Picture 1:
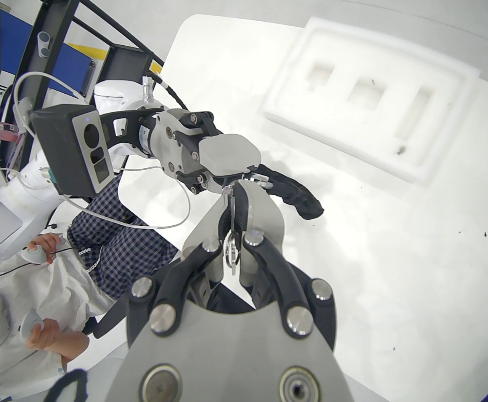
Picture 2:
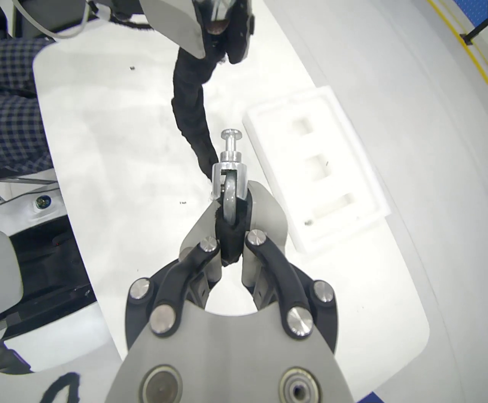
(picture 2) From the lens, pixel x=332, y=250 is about 37cm away.
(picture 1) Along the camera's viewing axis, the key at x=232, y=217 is 11cm out.
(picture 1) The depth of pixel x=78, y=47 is 173cm.
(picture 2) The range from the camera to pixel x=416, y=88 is 127cm.
